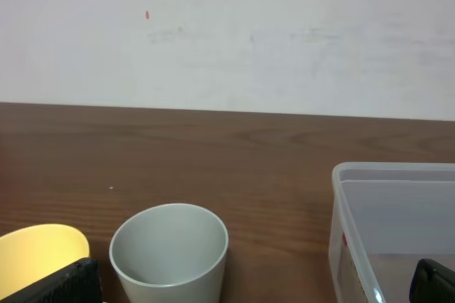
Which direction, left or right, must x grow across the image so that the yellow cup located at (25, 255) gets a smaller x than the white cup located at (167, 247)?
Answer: Right
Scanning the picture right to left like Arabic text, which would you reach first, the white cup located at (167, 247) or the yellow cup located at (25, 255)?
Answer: The white cup
